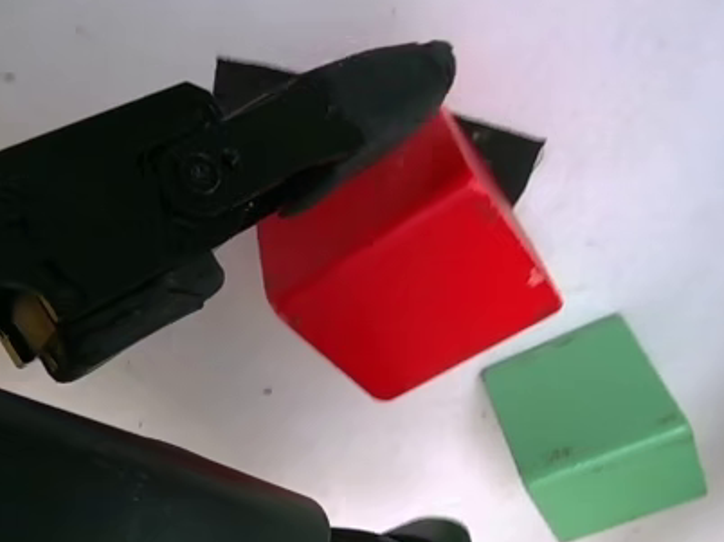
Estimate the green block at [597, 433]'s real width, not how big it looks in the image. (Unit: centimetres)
4.7 cm
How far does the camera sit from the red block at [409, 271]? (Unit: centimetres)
13.6 cm
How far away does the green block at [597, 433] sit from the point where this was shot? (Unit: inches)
8.0 in
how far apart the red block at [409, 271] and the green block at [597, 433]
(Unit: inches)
4.1 in
